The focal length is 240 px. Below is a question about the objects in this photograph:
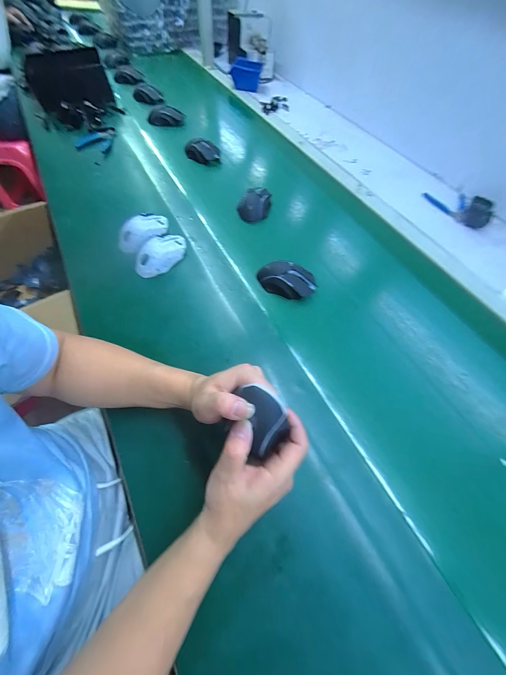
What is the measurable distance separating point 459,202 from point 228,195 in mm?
616

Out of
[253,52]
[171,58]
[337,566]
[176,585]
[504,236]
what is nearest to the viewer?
[176,585]

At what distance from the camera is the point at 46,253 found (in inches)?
30.93

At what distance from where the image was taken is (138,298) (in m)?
0.46

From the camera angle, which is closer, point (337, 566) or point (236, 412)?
point (236, 412)

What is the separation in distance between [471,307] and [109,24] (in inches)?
79.10

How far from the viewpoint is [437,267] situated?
52.1cm

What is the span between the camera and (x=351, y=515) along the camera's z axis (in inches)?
12.28

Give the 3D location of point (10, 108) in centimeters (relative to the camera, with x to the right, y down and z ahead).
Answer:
(-100.1, -94.3, 99.8)

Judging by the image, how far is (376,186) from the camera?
0.68 meters

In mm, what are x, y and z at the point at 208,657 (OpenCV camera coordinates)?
(-46, 327, 247)

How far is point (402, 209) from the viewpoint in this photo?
2.097 feet

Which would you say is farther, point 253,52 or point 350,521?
point 253,52

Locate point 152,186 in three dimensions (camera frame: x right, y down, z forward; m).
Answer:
(-0.266, -0.399, 0.639)

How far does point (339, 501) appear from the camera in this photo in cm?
31.8

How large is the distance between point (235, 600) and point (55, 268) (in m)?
0.95

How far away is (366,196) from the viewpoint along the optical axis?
64.6 centimetres

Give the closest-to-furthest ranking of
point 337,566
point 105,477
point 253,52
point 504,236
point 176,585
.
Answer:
point 176,585, point 337,566, point 105,477, point 504,236, point 253,52

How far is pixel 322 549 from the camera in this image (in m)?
0.29

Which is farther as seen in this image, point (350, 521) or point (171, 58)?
point (171, 58)

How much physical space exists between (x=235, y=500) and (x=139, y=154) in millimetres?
884

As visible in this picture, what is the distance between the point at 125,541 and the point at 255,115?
118.1 centimetres

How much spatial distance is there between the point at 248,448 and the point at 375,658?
10.74 inches
